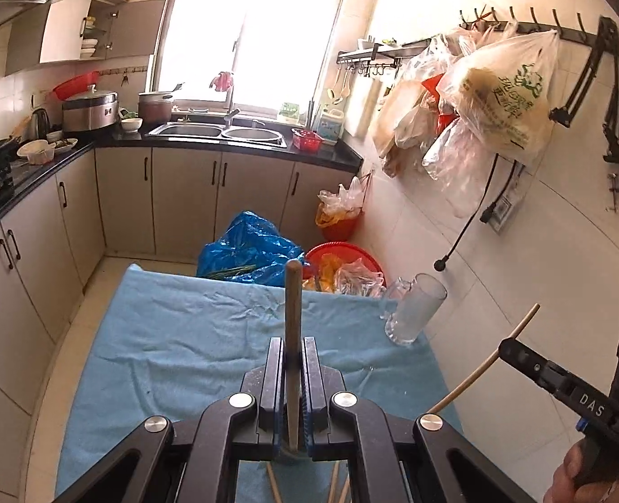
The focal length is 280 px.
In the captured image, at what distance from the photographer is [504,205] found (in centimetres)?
54.9

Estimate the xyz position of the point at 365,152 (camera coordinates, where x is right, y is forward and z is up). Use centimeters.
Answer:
(29.7, 137.9, 52.4)

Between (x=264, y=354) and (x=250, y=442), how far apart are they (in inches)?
17.17

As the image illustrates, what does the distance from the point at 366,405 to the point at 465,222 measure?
0.761m

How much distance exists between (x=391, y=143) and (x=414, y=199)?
0.226 meters

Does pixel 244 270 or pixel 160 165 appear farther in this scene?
pixel 160 165

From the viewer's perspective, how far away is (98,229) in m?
1.289

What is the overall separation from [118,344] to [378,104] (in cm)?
142.1

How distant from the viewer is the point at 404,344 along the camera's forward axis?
1.899 ft

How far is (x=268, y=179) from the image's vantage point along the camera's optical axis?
1.395 metres

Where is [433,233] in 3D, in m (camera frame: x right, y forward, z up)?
(0.399, 0.826, 0.062)

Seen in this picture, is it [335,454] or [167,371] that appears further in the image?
[167,371]

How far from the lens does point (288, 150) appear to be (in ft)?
4.490

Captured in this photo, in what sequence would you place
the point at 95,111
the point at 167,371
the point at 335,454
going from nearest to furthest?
1. the point at 335,454
2. the point at 167,371
3. the point at 95,111

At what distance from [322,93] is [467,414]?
1.819m

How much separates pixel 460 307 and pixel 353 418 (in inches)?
29.04

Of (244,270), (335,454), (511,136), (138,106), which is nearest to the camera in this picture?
(335,454)

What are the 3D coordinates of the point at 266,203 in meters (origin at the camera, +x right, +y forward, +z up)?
(-0.231, 1.469, 0.259)

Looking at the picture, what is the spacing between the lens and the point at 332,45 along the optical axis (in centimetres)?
143.2

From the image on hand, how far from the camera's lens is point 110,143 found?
1.080m

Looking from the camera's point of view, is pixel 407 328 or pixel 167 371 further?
pixel 407 328

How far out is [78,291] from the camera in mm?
1095

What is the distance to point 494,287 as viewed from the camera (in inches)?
22.36
